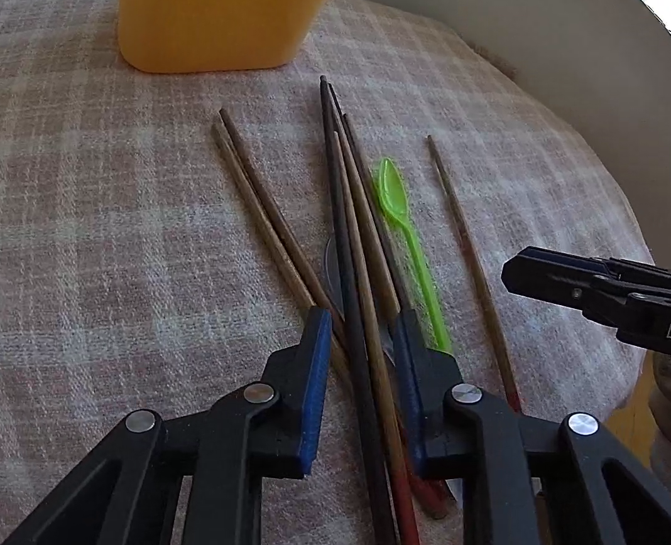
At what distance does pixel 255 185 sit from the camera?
0.169m

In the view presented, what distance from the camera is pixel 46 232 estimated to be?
12.1 centimetres

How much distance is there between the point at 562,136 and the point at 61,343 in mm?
414

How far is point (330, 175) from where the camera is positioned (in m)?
0.186

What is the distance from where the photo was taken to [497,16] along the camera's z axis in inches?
13.07

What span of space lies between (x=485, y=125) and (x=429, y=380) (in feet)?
0.820

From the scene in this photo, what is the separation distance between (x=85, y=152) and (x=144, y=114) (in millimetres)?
36

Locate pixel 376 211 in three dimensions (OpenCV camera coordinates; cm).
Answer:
(2.0, -3.0, 18.7)

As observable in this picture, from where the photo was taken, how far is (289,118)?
0.195 meters

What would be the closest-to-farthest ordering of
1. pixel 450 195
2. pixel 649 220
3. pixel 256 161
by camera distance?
1. pixel 256 161
2. pixel 450 195
3. pixel 649 220

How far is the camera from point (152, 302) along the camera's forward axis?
132 millimetres

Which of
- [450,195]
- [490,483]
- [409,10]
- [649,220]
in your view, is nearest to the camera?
[490,483]

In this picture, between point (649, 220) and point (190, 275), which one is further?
point (649, 220)

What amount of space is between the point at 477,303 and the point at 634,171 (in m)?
0.423

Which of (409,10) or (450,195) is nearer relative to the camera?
(450,195)

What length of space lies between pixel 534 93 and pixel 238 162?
40.0cm

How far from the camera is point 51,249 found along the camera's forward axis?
120 mm

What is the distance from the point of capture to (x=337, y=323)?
15.6cm

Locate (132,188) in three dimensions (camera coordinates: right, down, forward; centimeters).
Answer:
(-8.6, -3.3, 14.4)

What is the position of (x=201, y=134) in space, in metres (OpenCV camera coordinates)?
(-0.065, -0.064, 0.168)

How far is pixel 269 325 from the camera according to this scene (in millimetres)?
148

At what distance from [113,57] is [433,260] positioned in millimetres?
208

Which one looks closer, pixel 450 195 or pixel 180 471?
pixel 180 471
